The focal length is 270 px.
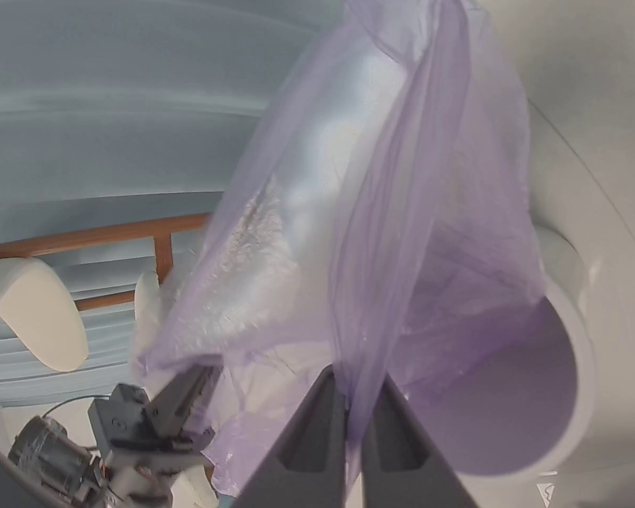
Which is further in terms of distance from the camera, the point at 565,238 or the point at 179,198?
the point at 179,198

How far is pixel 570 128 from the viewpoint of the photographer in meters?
0.217

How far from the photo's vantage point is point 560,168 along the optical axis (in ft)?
0.788

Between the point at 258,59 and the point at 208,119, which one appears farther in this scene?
the point at 208,119

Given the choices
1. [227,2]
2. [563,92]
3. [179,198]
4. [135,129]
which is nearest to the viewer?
[563,92]

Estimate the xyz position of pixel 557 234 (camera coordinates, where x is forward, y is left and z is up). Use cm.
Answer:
(25.9, -29.2, 1.7)

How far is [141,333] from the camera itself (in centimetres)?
33.8

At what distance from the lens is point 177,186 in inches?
17.25

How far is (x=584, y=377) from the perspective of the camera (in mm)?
100

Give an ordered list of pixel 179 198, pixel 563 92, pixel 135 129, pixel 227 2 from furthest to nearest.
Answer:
pixel 179 198 > pixel 135 129 > pixel 227 2 > pixel 563 92

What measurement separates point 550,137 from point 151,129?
572 millimetres

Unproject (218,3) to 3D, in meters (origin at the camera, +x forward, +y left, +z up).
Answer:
(0.260, 0.140, 0.313)

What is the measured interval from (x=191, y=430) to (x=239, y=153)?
17.36 inches

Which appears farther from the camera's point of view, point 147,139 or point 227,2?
point 147,139

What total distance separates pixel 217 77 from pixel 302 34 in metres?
0.150

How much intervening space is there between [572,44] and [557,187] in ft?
0.604

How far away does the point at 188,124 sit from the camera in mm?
411

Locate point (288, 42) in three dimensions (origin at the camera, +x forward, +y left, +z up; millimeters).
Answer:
(332, 51, 305)

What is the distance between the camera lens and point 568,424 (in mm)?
111

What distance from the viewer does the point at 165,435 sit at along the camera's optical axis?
6.45 inches

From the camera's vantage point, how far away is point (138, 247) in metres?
0.579

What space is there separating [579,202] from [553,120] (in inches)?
4.19

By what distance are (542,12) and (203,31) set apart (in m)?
0.441
